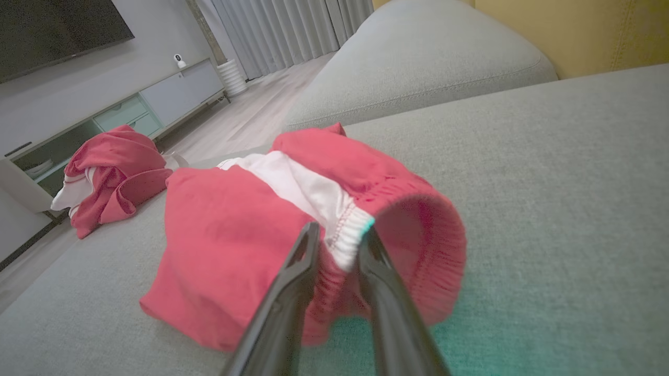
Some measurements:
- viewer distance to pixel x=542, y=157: 170 mm
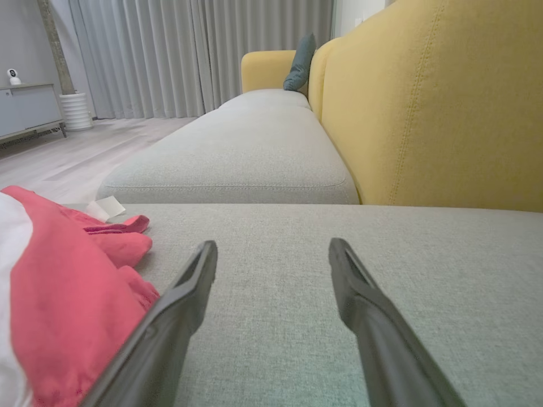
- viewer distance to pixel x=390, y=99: 468 mm
